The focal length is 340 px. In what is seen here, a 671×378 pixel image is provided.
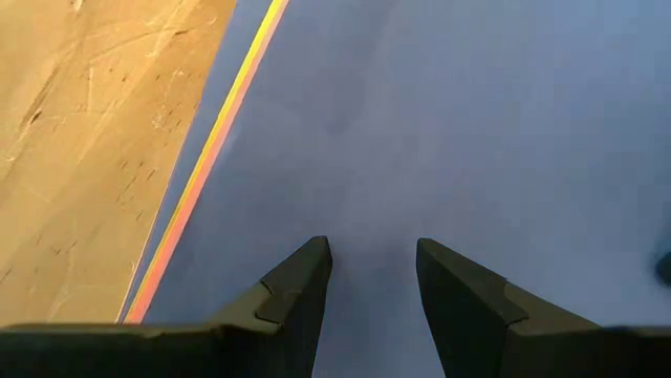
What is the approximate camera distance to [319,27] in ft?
0.37

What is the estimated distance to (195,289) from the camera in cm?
10.4

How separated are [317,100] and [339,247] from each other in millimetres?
49

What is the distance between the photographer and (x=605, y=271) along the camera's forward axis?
0.13 metres

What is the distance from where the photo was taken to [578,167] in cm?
12.9

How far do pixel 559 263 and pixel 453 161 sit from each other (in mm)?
57

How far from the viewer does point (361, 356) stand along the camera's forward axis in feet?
0.37

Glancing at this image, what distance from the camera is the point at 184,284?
4.07 inches

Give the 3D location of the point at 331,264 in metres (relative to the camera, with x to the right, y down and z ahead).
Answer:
(-0.002, 0.023, 0.108)

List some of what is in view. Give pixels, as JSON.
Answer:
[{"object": "bare wooden table", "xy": [94, 137]}]

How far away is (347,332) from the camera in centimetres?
11.2

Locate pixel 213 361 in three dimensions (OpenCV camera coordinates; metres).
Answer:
(-0.013, 0.017, 0.034)

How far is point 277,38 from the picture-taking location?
4.29 inches

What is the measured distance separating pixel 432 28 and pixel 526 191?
0.224ft
